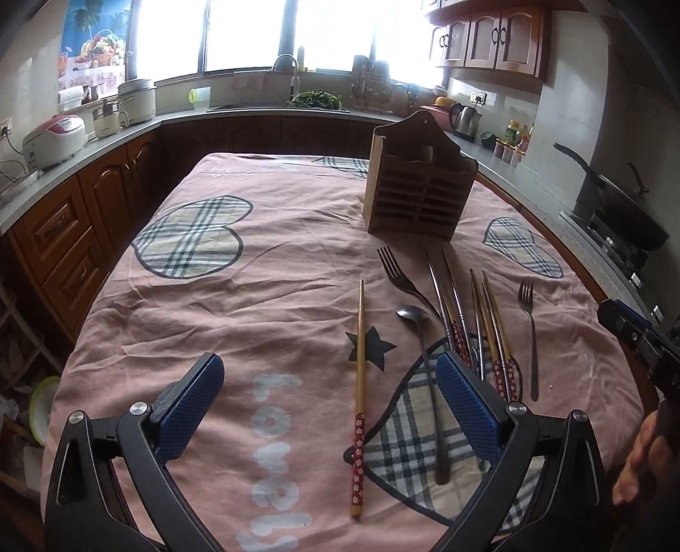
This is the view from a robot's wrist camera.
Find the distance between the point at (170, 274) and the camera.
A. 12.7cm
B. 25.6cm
B
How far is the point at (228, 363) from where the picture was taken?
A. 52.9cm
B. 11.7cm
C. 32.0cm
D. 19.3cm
D
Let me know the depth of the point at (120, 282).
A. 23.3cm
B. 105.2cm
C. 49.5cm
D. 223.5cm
A
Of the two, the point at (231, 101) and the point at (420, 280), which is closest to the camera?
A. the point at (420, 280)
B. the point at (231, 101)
A
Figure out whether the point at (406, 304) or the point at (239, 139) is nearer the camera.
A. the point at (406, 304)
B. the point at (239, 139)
A
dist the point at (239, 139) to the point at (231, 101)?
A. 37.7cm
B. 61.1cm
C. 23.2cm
B
